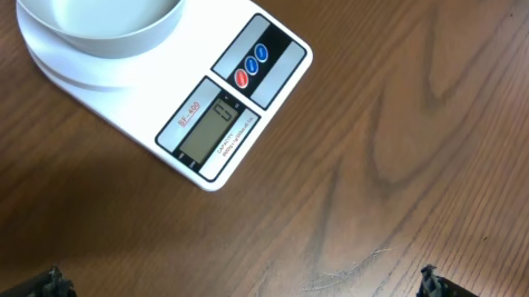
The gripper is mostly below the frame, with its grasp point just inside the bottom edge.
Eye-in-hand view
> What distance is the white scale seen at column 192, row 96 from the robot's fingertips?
21 centimetres
